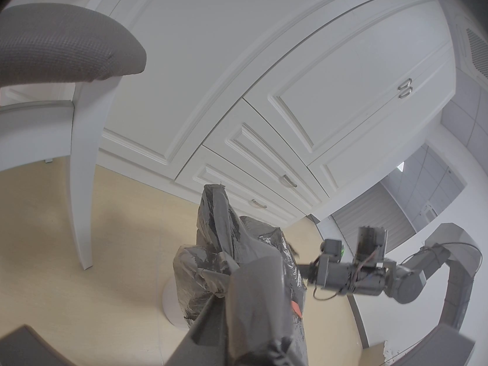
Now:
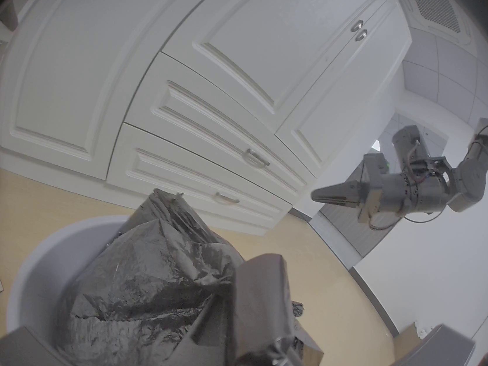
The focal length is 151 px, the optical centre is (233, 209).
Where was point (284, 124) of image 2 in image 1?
[316, 160]
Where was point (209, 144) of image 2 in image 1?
[258, 168]
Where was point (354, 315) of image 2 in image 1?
[333, 316]
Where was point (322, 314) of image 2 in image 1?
[307, 305]
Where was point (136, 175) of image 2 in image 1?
[200, 180]
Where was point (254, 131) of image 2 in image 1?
[292, 163]
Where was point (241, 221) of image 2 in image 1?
[263, 220]
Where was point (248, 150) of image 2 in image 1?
[284, 175]
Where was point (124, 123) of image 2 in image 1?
[202, 145]
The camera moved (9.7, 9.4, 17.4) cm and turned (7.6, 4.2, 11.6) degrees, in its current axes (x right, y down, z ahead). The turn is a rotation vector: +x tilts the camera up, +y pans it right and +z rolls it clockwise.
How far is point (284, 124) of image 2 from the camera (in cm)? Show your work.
Same point in image 1: (316, 160)
Lens distortion: too large to triangulate
Estimated depth: about 45.0 cm
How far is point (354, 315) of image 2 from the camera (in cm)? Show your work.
Same point in image 1: (333, 316)
Lens distortion: too large to triangulate
Estimated depth: about 77.5 cm
